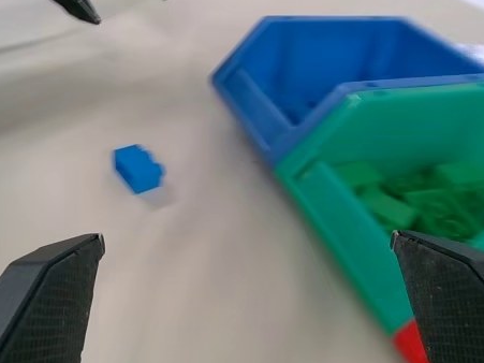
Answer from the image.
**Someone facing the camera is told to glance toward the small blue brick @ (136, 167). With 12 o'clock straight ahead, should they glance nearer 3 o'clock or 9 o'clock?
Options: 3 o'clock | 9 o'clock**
3 o'clock

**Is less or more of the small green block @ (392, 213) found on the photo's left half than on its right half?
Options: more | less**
less

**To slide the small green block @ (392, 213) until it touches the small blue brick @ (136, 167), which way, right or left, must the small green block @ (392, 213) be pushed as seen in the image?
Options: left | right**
left

